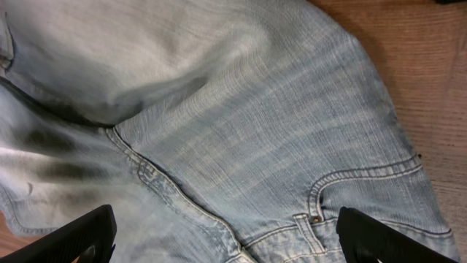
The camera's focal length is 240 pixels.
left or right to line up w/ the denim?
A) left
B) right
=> A) left
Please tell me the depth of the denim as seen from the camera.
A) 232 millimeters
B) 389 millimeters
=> A) 232 millimeters
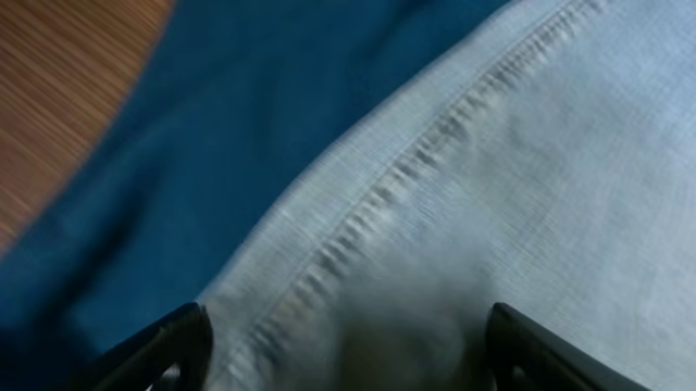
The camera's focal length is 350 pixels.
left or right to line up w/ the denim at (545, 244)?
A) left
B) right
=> B) right
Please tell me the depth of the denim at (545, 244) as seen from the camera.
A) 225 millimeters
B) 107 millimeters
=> B) 107 millimeters
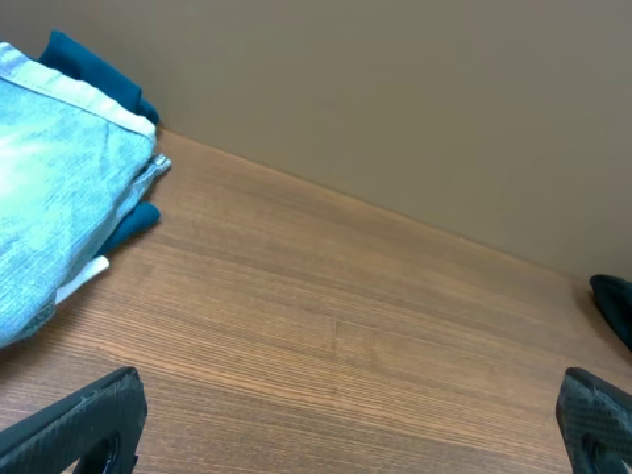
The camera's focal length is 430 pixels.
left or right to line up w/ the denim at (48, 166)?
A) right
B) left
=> B) left
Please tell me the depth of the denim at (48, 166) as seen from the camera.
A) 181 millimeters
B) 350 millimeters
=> B) 350 millimeters
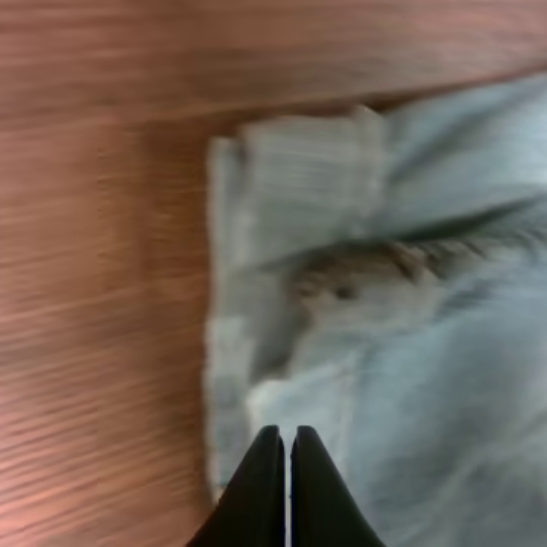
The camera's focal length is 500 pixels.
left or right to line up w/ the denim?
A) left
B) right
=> B) right
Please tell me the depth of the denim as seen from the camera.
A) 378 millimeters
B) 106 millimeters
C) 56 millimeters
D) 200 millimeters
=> D) 200 millimeters
